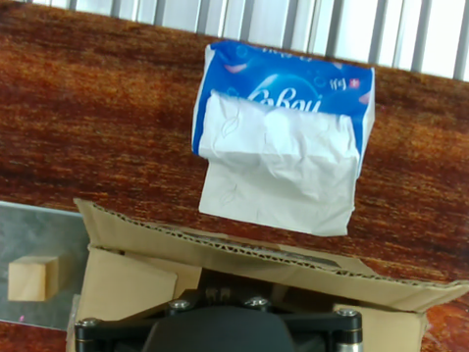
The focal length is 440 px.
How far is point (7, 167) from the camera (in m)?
0.41
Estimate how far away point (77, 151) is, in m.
0.41
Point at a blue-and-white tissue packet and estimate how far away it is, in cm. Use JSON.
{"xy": [284, 109], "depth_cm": 36.0}
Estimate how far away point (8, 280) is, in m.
0.40
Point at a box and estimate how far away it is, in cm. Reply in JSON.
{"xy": [151, 258], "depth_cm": 26.8}
